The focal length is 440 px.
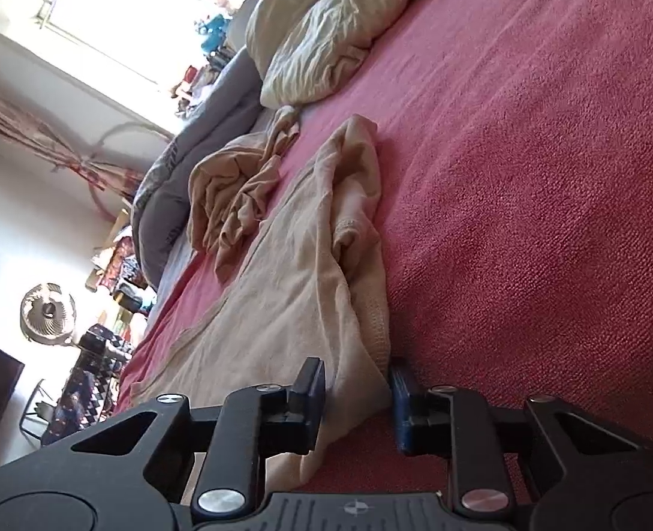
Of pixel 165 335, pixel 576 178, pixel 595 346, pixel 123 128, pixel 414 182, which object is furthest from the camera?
pixel 123 128

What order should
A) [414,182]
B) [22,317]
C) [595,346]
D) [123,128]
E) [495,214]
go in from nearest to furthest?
[595,346], [495,214], [414,182], [22,317], [123,128]

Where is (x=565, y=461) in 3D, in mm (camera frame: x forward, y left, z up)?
(60, -38, -32)

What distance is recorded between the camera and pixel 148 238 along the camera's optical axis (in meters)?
1.28

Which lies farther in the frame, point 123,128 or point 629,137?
point 123,128

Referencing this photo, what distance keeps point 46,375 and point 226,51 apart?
2363mm

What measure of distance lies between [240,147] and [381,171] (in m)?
0.41

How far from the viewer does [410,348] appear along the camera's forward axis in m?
0.15

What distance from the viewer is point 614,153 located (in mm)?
113

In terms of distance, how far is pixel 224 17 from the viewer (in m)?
2.78

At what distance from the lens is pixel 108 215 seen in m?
2.82

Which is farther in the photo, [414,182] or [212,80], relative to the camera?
[212,80]

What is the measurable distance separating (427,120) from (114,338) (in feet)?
6.39

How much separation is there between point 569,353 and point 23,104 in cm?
320.6

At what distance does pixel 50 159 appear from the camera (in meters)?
2.43

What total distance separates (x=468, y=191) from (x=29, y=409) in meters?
2.06

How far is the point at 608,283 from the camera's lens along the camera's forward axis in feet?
0.34

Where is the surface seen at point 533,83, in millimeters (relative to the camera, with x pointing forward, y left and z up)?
(161, -85, 76)

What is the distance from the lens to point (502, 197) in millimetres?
149

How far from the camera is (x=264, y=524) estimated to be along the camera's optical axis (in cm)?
5.2

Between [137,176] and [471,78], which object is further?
[137,176]

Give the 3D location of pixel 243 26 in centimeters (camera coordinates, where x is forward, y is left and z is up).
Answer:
(174.1, 37.4, 103.9)

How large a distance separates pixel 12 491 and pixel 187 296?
64.0cm
